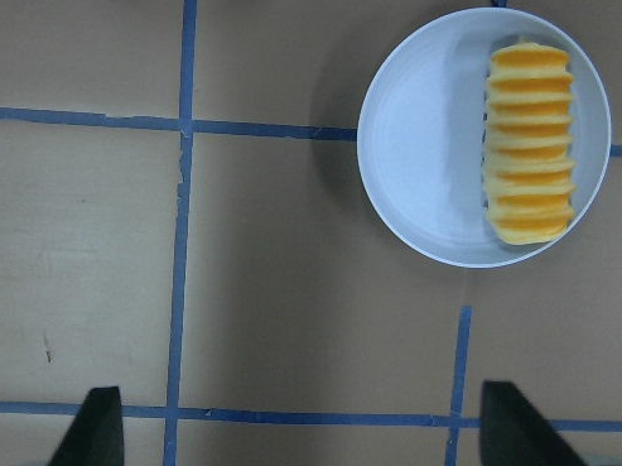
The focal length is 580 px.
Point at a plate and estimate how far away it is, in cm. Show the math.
Pixel: (420, 124)
Opposite edges: (483, 8), (483, 267)
Size in the image = 267 - 8 = 259 px
Physical size ≈ 20.1 cm
Distance = focal length · physical size / size in the image = 580 · 20.1 / 259 = 45.0 cm
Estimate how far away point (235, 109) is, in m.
0.466
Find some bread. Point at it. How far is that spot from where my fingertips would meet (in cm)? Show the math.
Where the fingertips would meet: at (297, 396), depth ≈ 16.0 cm
Bread: at (528, 168), depth ≈ 44.0 cm
Ahead = object depth - fingertip depth = 44.0 - 16.0 = 28.0 cm
Right of the fingertips ≈ 19.5 cm
Down from the fingertips ≈ -7.1 cm
Distance = √(ahead² + right² + down²) = √(28.0² + 19.5² + (-7.1)²) = 34.9 cm
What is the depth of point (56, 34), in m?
0.453
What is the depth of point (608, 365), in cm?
50.6
